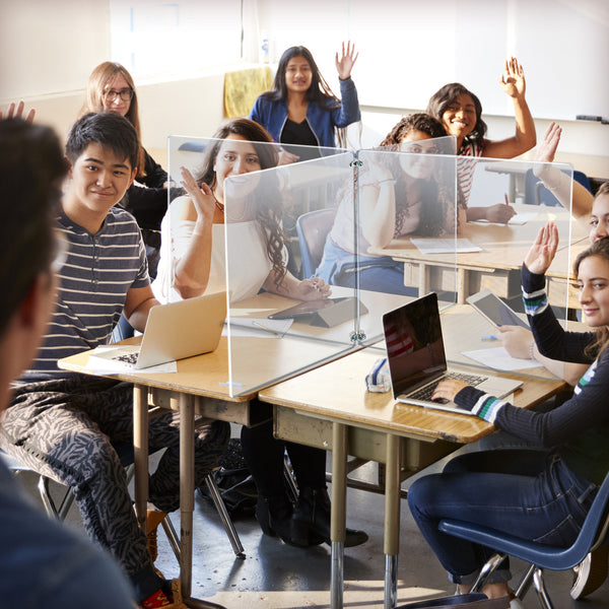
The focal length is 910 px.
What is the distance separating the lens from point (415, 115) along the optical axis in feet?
10.9

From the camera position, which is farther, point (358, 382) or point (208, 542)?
point (208, 542)

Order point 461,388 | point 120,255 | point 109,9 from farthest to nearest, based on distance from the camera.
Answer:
point 109,9 > point 120,255 > point 461,388

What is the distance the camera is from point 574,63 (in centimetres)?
658

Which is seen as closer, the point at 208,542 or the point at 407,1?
the point at 208,542

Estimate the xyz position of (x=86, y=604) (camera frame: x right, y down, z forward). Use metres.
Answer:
(-0.12, 0.17, 0.50)

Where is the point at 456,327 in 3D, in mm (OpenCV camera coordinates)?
(440, 66, 2623)

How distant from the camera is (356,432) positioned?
2.15 m

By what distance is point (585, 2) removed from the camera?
6496 mm

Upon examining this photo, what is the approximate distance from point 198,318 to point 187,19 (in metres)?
5.16

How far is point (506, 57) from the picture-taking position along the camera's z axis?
6852 millimetres

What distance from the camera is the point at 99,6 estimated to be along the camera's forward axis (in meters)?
5.75

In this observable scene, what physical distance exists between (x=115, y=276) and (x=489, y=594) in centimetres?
129

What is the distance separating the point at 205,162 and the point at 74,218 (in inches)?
17.3

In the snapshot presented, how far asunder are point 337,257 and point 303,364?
36 centimetres

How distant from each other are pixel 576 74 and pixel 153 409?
5143 mm

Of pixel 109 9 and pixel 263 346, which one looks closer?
pixel 263 346

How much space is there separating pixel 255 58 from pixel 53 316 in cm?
590

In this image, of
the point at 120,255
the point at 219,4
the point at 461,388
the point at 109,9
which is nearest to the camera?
the point at 461,388

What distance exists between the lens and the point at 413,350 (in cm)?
222

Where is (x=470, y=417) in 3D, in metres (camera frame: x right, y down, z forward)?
(0.38, 0.26, 2.07)

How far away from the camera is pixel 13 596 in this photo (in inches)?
19.4

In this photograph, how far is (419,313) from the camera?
88.7 inches
